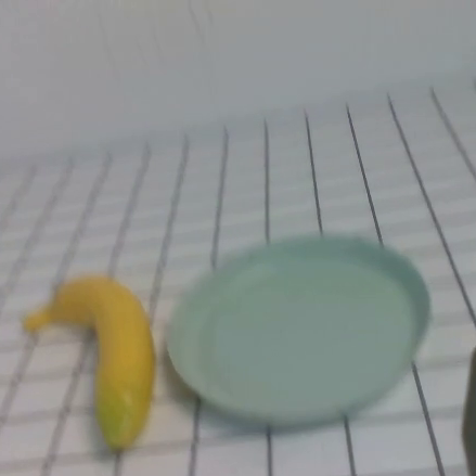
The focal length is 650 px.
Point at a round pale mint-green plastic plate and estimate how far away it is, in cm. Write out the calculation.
Pixel: (306, 327)
Edges: (168, 347), (429, 316)
Span in the image = √((429 - 168)² + (347 - 316)²) = 263 px
True span ≈ 17.3 cm
Distance from the camera = focal length · true span / span in the image = 650 · 17.3 / 263 = 42.8 cm
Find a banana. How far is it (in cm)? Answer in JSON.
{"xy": [95, 303], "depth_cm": 46.2}
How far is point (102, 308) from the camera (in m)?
0.45
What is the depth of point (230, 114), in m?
0.71
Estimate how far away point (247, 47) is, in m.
0.67
